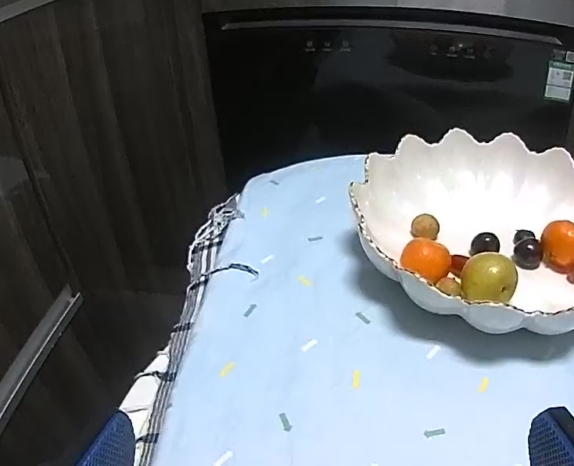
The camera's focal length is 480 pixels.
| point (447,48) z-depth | 65.5cm |
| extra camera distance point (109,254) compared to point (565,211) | 16.5cm |
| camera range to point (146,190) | 70.1cm |
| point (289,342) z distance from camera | 37.4cm |
